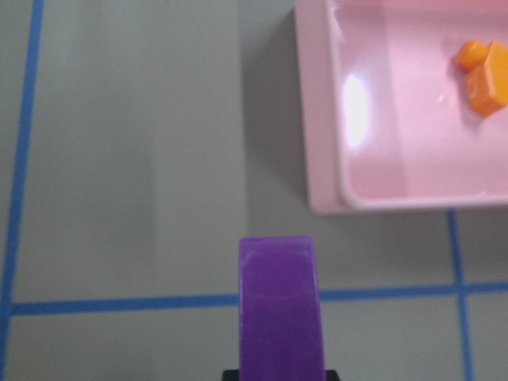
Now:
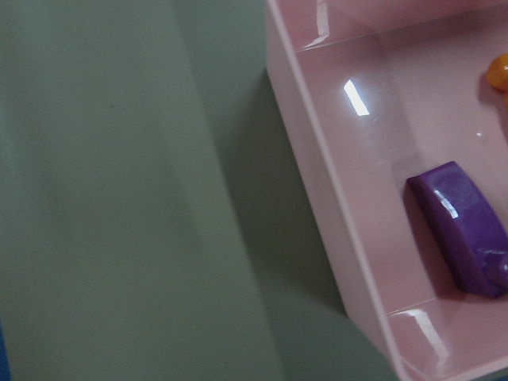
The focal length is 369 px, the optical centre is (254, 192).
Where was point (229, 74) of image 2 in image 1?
[263, 4]
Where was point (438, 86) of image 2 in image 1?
[417, 57]
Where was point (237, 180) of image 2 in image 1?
[253, 81]
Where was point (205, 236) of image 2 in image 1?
[219, 115]
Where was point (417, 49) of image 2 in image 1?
[406, 27]
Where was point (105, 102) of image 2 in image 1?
out of view
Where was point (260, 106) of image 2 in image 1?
[282, 33]
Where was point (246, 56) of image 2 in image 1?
out of view
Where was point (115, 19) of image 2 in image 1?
out of view
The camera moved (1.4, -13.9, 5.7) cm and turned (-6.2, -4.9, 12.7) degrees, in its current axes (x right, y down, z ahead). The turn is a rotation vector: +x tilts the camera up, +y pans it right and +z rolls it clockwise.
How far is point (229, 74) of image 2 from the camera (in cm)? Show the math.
In image 1: (263, 4)
Lens distortion: small
Without the rotation = (263, 4) rotated by (6.2, 4.9, -12.7) degrees = (247, -50)
Parallax in y = -50 − 74 = -124 px
Pixels from centre = -50 − 192 = -242 px
Depth = (focal length × move down − pixels from centre × move ahead) / parallax = (369 × (-13.9) − (-242) × 5.7) / (-124) = (-5129.1 − (-1379.4)) / (-124) = -3749.7 / (-124) = 30.2 cm
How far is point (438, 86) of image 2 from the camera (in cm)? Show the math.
In image 1: (417, 57)
Lens distortion: small
Without the rotation = (417, 57) rotated by (6.2, 4.9, -12.7) degrees = (424, -37)
Parallax in y = -37 − 86 = -123 px
Pixels from centre = -37 − 192 = -229 px
Depth = (focal length × move down − pixels from centre × move ahead) / parallax = (369 × (-13.9) − (-229) × 5.7) / (-123) = (-5129.1 − (-1305.3)) / (-123) = -3823.8 / (-123) = 31.1 cm
